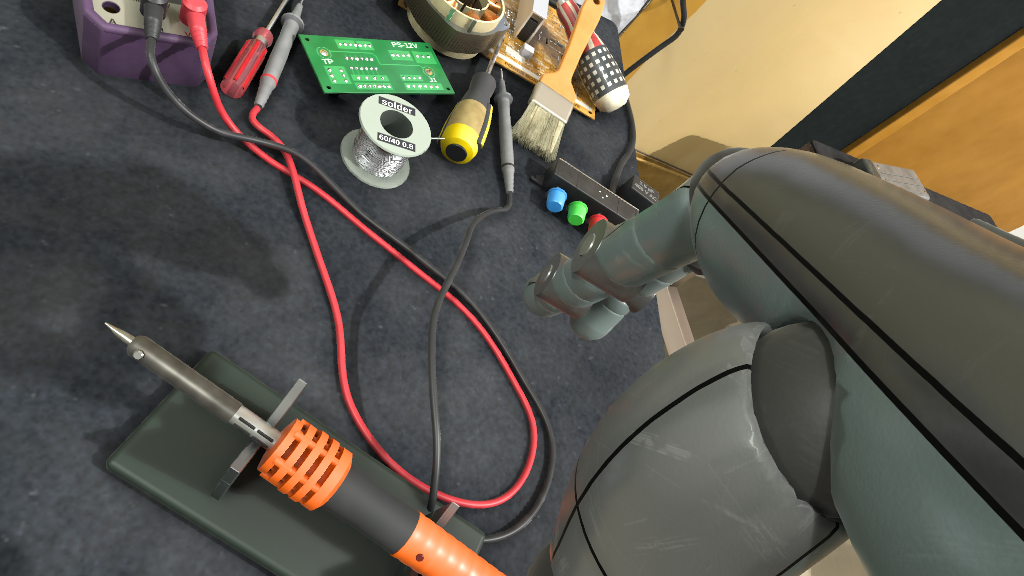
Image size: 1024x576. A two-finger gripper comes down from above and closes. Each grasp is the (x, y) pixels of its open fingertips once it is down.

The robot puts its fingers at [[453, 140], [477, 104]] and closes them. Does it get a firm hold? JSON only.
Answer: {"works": false, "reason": "too_narrow"}

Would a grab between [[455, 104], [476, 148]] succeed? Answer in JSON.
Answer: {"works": false, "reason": "too_narrow"}

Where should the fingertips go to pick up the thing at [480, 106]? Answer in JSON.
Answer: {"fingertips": [[436, 103], [494, 140]]}

